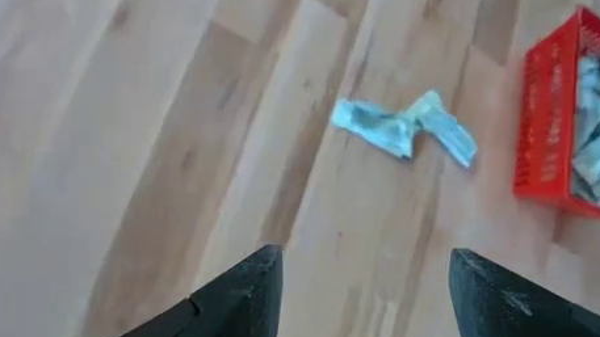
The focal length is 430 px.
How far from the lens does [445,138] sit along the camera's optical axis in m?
0.298

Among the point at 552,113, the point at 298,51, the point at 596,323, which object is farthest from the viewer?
the point at 552,113

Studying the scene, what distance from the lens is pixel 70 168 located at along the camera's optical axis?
0.702ft

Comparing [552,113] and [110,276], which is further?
[552,113]

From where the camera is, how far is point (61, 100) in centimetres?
21.7

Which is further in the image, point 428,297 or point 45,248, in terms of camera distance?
point 428,297

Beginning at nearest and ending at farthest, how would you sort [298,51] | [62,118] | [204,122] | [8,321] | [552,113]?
[8,321]
[62,118]
[204,122]
[298,51]
[552,113]

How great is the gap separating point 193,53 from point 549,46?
0.877 ft

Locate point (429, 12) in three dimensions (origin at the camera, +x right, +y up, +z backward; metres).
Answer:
(0.098, 0.118, -0.321)

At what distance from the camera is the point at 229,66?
0.831ft

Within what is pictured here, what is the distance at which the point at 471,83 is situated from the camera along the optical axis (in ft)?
1.072

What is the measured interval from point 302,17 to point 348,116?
69 millimetres

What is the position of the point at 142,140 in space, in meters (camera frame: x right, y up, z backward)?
(-0.081, 0.014, -0.228)

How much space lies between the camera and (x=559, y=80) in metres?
0.301

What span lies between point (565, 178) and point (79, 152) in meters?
0.292

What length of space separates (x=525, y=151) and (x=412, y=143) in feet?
0.330

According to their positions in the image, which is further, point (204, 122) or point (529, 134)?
point (529, 134)

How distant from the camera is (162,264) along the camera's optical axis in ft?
0.727

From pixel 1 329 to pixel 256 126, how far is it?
0.511 ft

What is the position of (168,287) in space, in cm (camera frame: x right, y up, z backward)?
(-6.7, -6.2, -22.1)

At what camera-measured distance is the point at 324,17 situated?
0.932 feet

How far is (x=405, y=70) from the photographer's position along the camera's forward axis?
0.994ft
